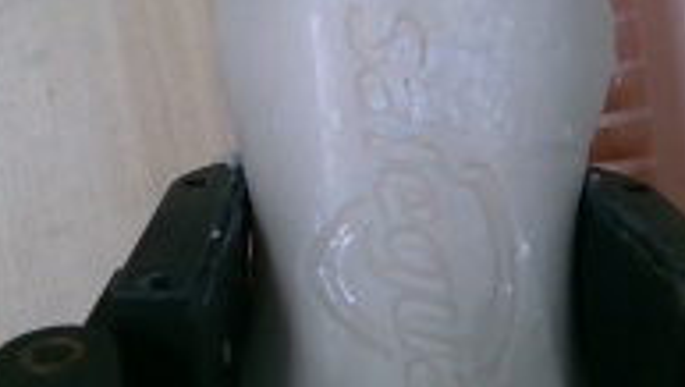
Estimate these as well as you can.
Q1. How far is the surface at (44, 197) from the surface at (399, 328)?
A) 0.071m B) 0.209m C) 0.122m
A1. C) 0.122m

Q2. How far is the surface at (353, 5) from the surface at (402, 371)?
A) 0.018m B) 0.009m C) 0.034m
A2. C) 0.034m

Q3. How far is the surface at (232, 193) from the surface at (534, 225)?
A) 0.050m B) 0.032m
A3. B) 0.032m

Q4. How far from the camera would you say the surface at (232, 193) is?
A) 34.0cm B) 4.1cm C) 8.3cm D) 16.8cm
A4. C) 8.3cm

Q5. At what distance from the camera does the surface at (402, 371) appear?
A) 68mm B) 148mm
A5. A) 68mm

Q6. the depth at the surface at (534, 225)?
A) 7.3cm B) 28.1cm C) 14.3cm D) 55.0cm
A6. A) 7.3cm

